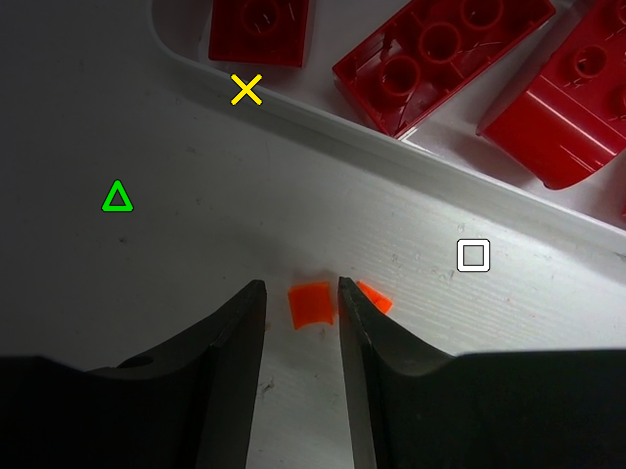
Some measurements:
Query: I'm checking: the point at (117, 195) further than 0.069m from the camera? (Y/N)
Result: Y.
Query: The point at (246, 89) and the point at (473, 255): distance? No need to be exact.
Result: 0.11m.
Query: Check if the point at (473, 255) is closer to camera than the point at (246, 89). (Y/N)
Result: N.
